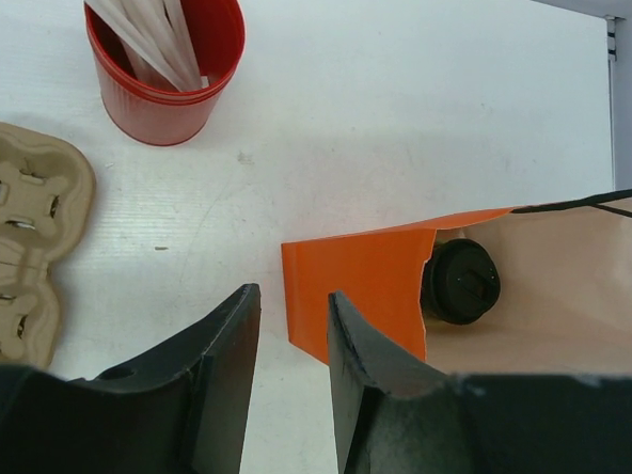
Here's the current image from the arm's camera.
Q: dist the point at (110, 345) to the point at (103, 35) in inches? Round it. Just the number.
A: 11
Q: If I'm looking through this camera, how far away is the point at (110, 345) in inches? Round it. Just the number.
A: 16
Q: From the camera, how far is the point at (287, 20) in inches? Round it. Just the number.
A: 19
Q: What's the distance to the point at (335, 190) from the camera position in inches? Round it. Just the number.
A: 20
